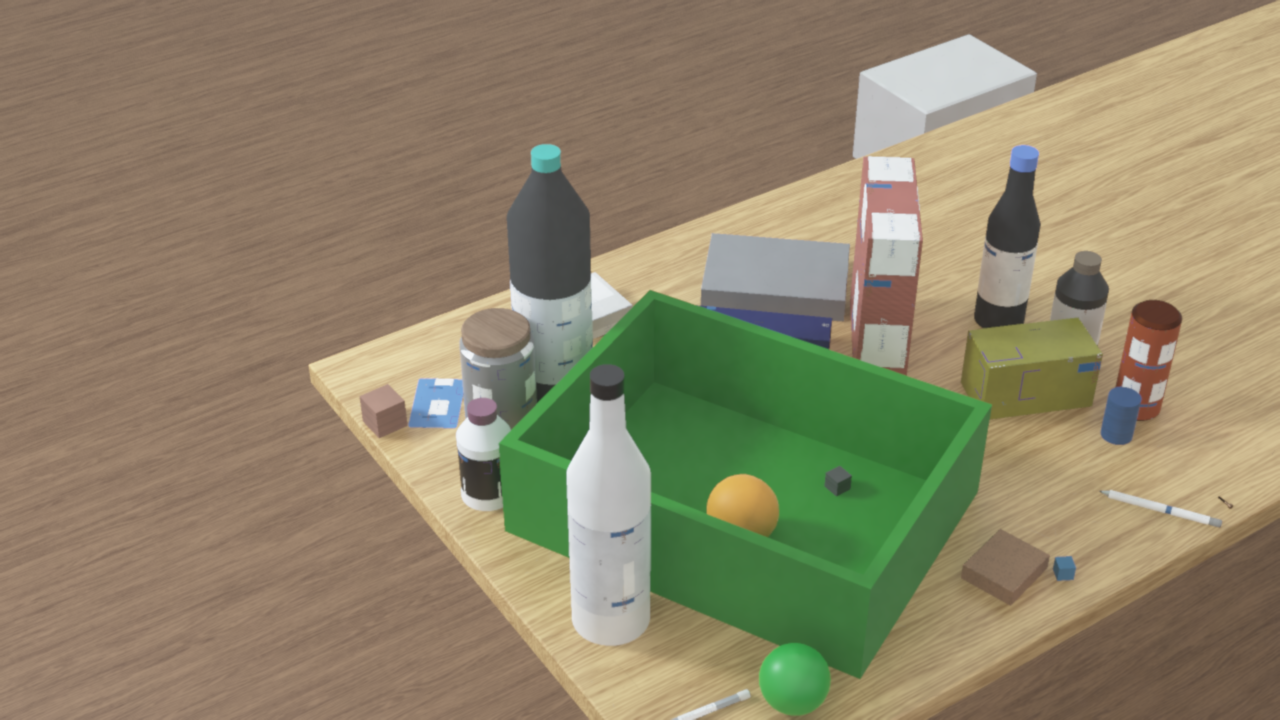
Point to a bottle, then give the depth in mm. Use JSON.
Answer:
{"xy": [1010, 246], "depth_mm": 1962}

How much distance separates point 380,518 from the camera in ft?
9.34

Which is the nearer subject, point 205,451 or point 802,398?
point 802,398

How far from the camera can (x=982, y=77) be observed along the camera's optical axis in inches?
141.29

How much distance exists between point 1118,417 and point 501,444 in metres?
0.67

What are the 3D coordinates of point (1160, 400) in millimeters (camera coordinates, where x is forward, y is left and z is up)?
(1896, -573, -45)

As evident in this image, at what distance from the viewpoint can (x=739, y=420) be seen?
1.91m

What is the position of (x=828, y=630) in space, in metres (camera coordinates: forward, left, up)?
(1.600, -0.175, -0.251)

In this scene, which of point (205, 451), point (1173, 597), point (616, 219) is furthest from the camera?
point (616, 219)

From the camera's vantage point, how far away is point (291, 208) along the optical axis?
3.59 meters

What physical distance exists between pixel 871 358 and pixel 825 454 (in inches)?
5.36

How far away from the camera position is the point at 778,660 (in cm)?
155.3

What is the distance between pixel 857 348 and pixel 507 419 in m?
0.40

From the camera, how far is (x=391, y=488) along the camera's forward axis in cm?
290.5

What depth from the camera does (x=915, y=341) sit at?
6.646 ft

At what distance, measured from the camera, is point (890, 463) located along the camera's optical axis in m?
1.84

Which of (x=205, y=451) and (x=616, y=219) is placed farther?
(x=616, y=219)

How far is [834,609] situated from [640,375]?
43.9cm
